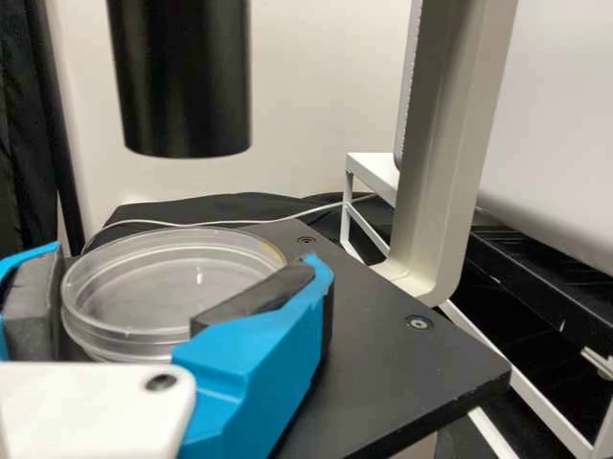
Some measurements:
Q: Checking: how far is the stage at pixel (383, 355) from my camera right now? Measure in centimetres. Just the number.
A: 16.9
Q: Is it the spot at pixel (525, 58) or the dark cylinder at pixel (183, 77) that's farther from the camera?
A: spot at pixel (525, 58)
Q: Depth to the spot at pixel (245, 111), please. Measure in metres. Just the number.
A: 0.145
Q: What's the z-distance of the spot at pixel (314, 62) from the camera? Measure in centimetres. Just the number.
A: 80.7
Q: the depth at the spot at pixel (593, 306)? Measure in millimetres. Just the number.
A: 252
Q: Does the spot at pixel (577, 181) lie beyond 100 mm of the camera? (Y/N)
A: Y
